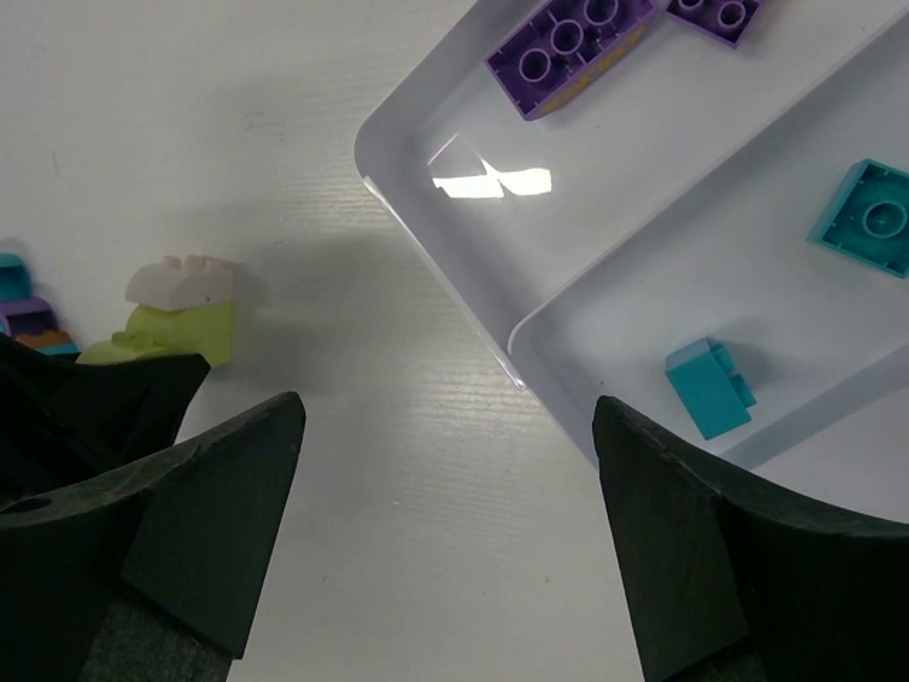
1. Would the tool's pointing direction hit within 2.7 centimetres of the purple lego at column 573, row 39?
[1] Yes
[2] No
2
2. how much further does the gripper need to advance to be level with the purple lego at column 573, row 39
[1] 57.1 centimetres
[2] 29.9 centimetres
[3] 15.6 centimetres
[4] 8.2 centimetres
3
